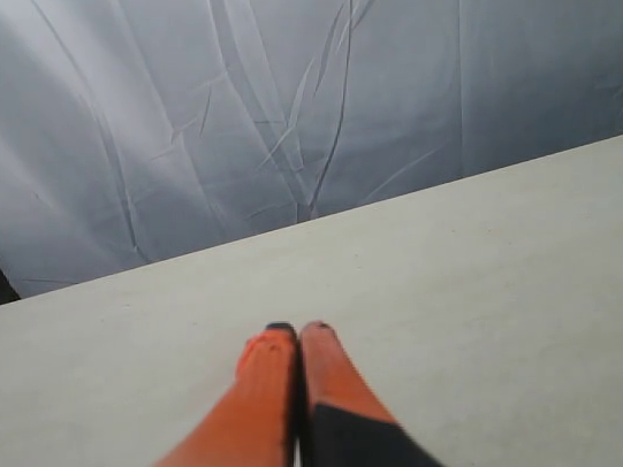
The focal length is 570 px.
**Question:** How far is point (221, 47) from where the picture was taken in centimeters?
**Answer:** 70.8 cm

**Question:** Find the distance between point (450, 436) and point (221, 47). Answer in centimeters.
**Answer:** 51.5 cm

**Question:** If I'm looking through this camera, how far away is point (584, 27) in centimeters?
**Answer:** 79.4 cm

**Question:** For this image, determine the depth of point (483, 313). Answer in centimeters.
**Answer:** 58.3 cm

